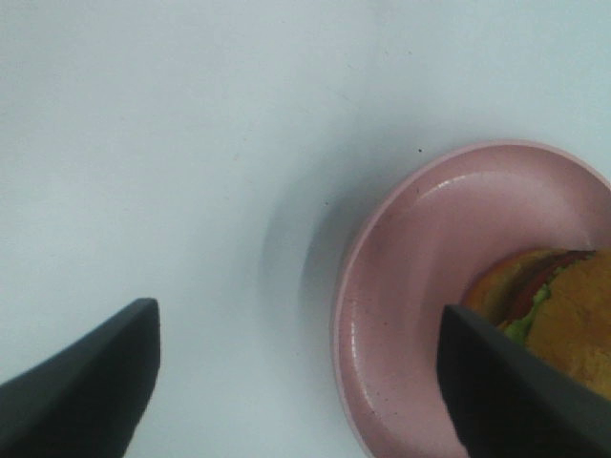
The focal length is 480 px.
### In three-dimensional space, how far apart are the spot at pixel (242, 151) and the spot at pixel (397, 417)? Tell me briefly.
~6.6 inches

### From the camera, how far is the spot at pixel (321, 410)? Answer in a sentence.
The depth is 10.2 inches.

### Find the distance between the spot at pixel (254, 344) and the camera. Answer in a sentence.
It's about 9.8 inches away.

